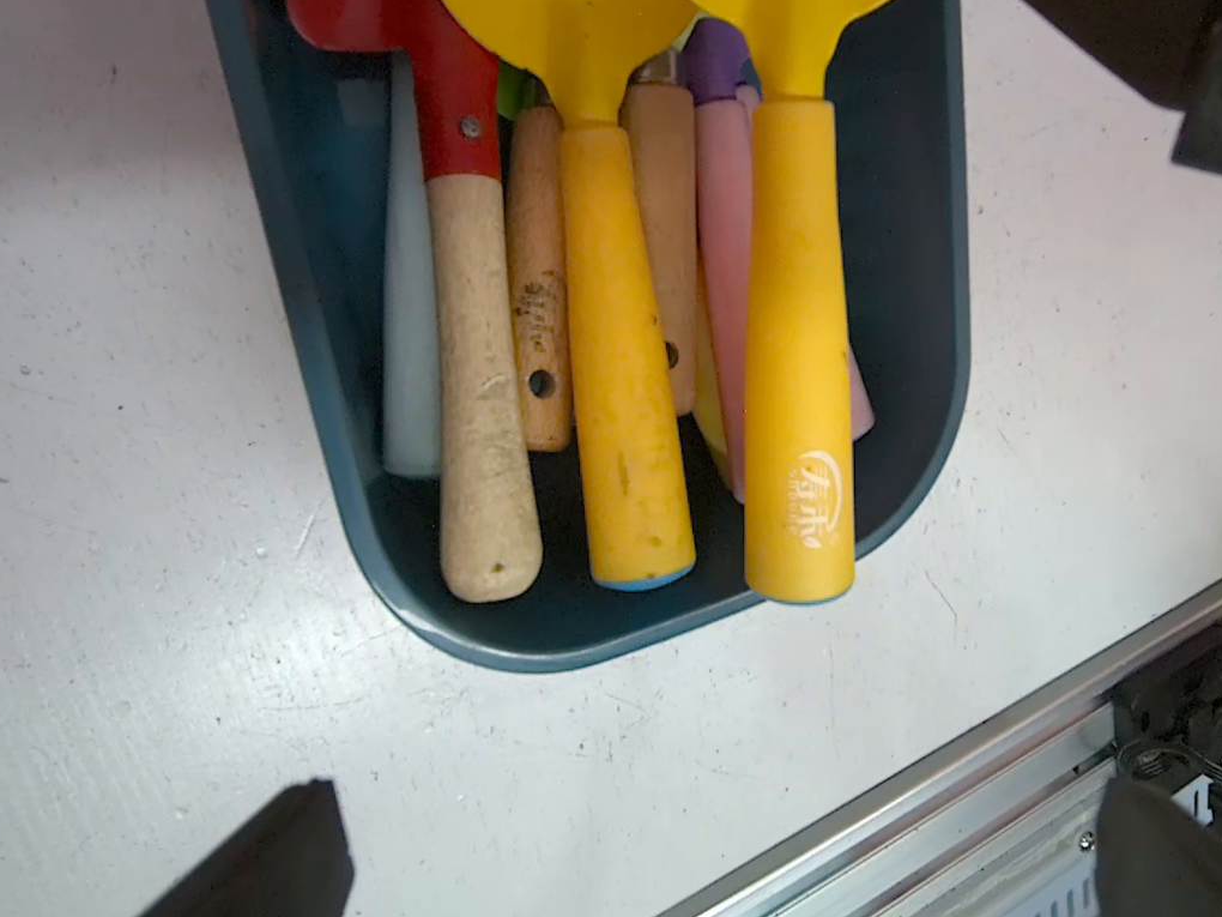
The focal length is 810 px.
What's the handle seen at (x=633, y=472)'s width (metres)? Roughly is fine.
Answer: About 0.02 m.
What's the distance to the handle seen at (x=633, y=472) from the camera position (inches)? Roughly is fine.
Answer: About 7 in.
